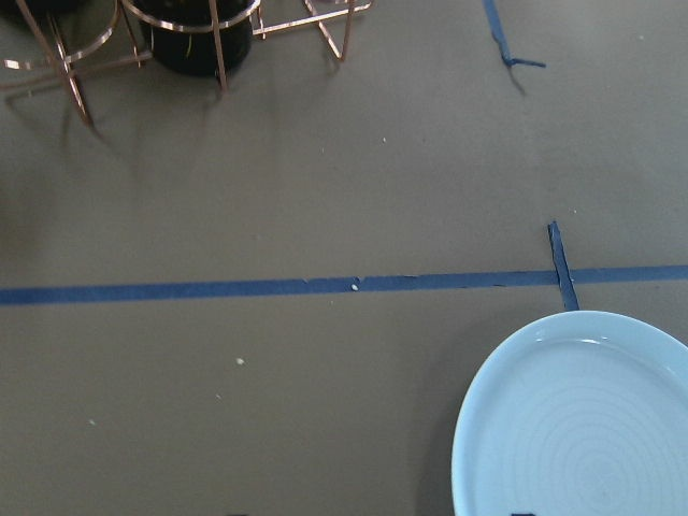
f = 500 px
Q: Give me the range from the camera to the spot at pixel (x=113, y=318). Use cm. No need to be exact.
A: 27 cm
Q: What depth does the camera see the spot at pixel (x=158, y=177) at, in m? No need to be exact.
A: 0.30 m
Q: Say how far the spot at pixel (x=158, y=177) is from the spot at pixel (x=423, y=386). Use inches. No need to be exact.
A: 8 in
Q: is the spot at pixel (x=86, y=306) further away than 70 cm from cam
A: no
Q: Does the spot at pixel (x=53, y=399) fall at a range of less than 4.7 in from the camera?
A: no
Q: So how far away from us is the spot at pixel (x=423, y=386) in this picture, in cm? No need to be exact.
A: 28 cm
